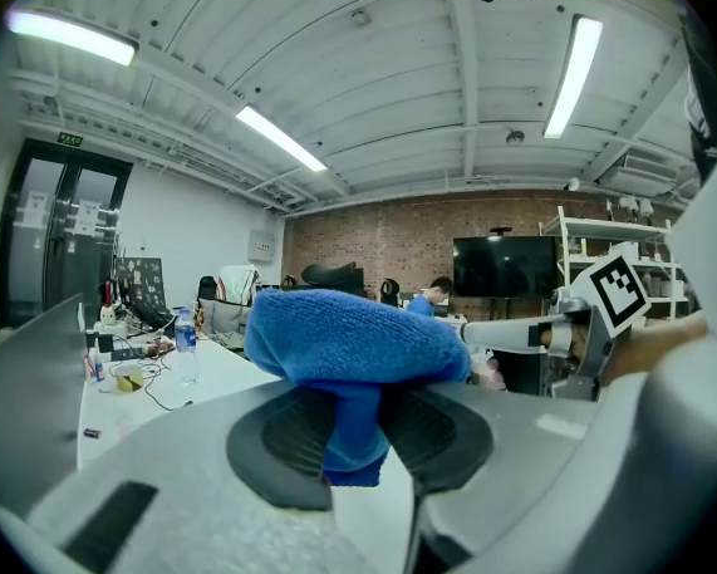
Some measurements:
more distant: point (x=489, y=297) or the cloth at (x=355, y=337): point (x=489, y=297)
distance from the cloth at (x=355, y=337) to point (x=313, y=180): 3.55 m
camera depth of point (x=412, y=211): 2.84 m
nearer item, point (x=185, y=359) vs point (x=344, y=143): point (x=185, y=359)
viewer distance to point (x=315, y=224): 3.59 m
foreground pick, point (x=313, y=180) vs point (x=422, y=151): point (x=422, y=151)
